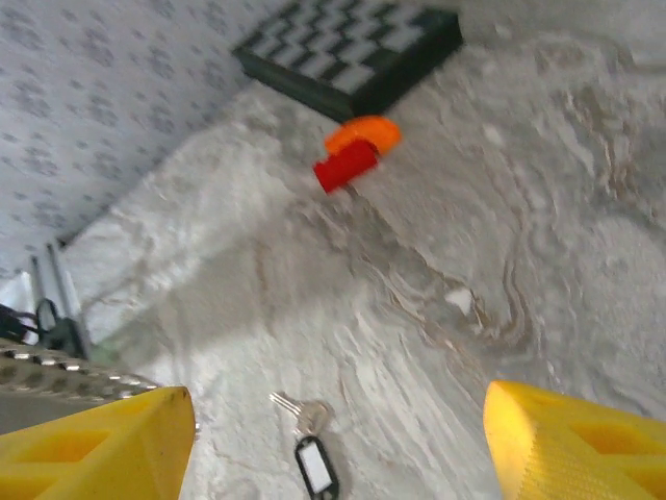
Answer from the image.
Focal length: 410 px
Input: Is it the case that the spot at pixel [153, 186] is closer to the camera than the black-and-white checkerboard near [354, 52]? True or false?
Output: False.
Input: Please report the distance between the lens and the spot at pixel [91, 300].
Output: About 51.2 cm.
Input: farther from camera: the orange-red block near [354, 154] than the spot at pixel [113, 230]? True or false?
Output: False.
Input: Range to the spot at pixel [235, 345]?
Output: About 37.5 cm.
Input: Along the viewing direction, how far away is the spot at pixel [418, 467]?
Output: About 25.8 cm.
